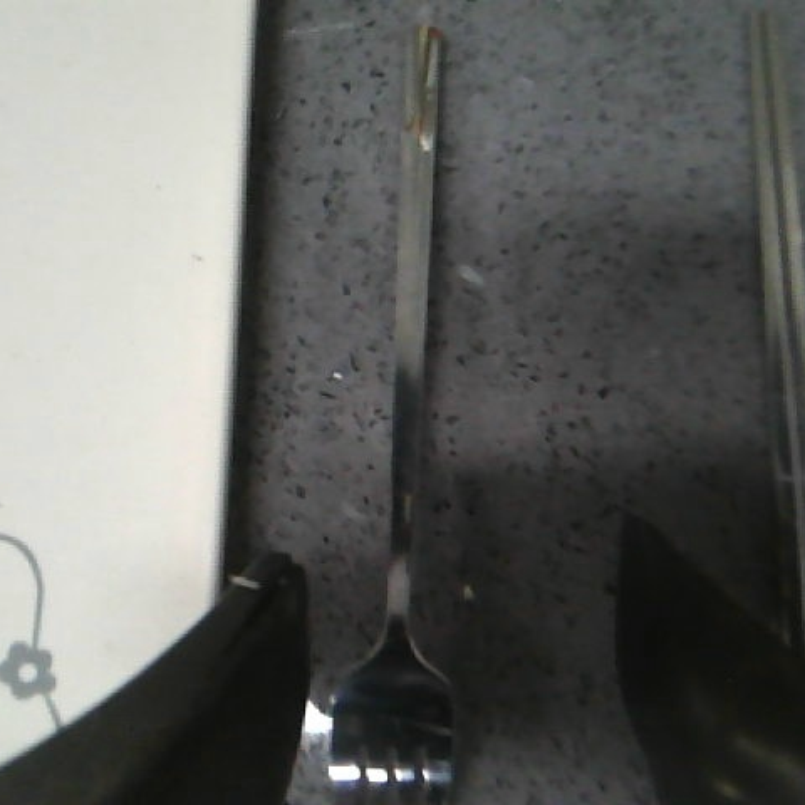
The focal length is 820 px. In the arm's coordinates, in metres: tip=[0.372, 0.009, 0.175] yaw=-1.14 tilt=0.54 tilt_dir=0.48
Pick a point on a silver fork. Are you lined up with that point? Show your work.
Silver fork: pixel (391, 738)
Going straight down, the gripper lands at: (479, 582)
Gap right in the image ~ -0.017 m
Gap up in the image ~ -0.028 m
Image right, in the arm's axes = (cos(yaw), sin(yaw)) = (cos(-1.14), sin(-1.14)) = (0.418, -0.909)
Image up, in the arm's axes = (-sin(yaw), cos(yaw)) = (0.909, 0.418)
Move = gap right * image right + gap up * image up = -0.017 * (0.418, -0.909) + (-0.028) * (0.909, 0.418) = (-0.033, 0.004) m
New position = tip + move = (0.372, 0.009) + (-0.033, 0.004) = (0.339, 0.013) m
Length of the move = sqrt((-0.033)**2 + 0.004**2) = 0.033 m
Lined up (within 0.02 m)? 0.033 >= 0.02, so no
